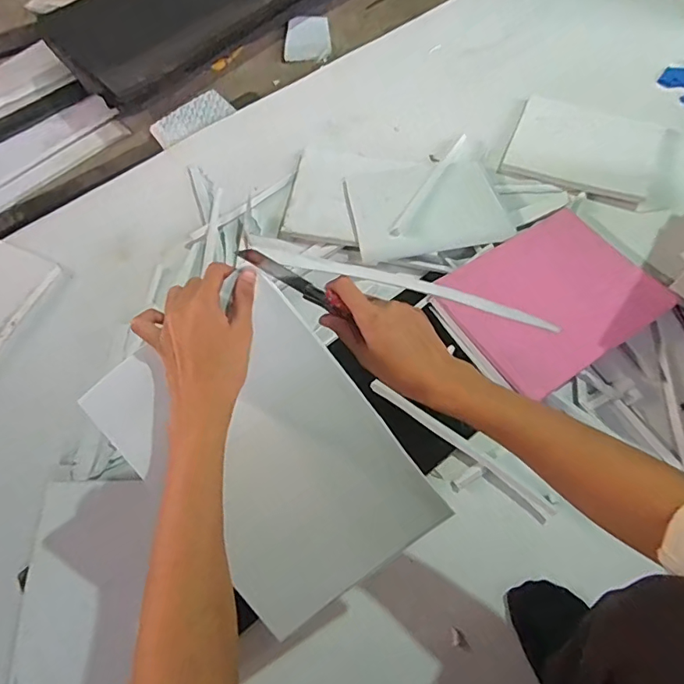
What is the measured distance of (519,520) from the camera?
60.1 centimetres

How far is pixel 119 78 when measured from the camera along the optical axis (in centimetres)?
105.1

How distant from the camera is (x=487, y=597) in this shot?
0.572 metres

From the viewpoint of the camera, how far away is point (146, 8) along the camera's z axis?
1.083 metres

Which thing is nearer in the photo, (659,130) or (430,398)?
(430,398)

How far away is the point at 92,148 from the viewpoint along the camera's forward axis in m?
1.016

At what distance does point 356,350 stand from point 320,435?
3.08 inches

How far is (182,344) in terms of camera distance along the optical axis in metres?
0.366

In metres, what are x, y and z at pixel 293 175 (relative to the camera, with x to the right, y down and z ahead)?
(-0.084, -0.287, 0.847)

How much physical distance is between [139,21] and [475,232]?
903 millimetres

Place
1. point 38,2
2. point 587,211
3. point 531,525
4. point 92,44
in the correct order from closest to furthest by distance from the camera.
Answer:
point 531,525 < point 587,211 < point 92,44 < point 38,2

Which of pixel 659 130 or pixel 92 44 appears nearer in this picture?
pixel 659 130

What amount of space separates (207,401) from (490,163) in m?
0.697

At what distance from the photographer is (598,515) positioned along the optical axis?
14.45 inches

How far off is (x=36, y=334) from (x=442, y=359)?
2.180 ft

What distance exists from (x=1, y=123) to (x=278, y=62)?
2.009 feet

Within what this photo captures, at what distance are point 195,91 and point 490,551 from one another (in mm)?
1079

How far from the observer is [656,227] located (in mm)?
755

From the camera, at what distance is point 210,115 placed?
1005 mm

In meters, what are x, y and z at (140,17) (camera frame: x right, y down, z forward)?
(-0.444, -0.715, 1.079)

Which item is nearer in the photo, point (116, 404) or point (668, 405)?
point (116, 404)

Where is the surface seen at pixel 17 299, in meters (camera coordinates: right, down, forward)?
(-0.512, -0.066, 0.772)

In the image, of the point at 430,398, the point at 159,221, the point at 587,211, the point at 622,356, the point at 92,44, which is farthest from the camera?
the point at 92,44
